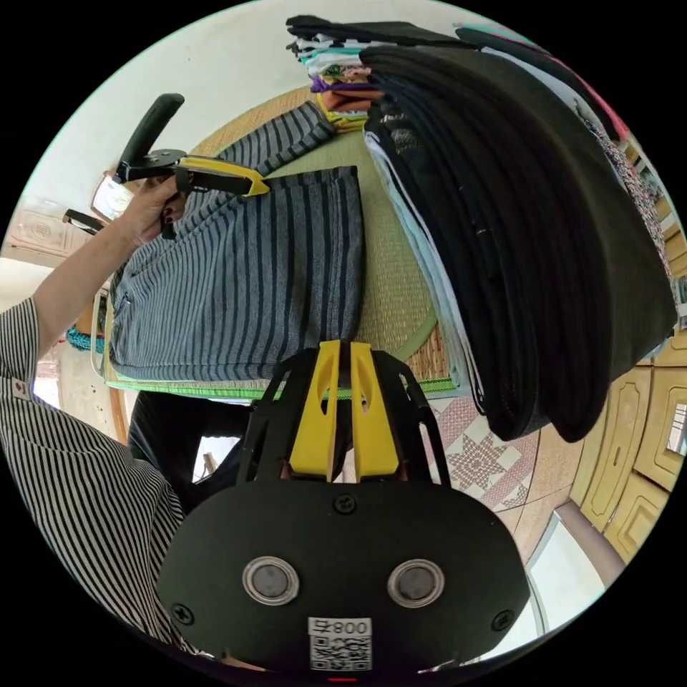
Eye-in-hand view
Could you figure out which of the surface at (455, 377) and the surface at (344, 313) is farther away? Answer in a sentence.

Of the surface at (455, 377) and the surface at (344, 313), the one sitting further away is the surface at (344, 313).

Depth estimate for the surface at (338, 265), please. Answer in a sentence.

The camera sees the surface at (338, 265) at a depth of 21.0 centimeters.

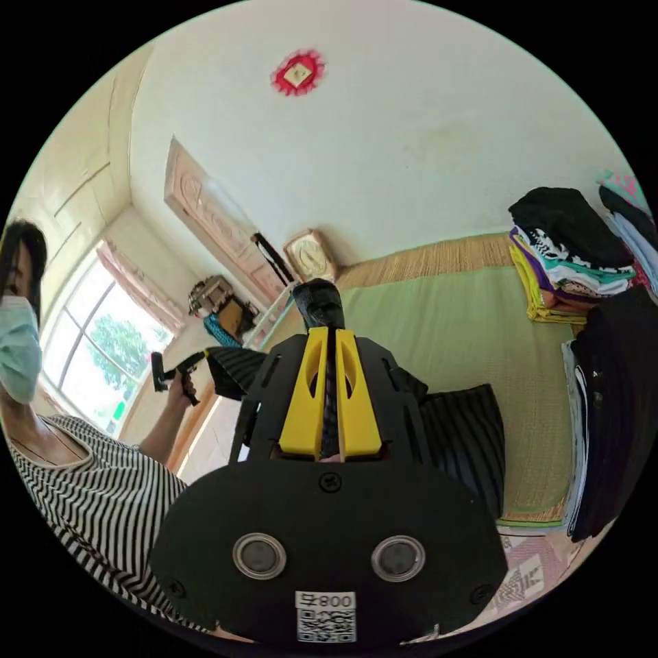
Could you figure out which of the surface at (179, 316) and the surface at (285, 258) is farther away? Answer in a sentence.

Of the surface at (179, 316) and the surface at (285, 258), the one sitting further away is the surface at (179, 316).

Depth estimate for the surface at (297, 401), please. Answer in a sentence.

The camera sees the surface at (297, 401) at a depth of 7.3 centimeters.

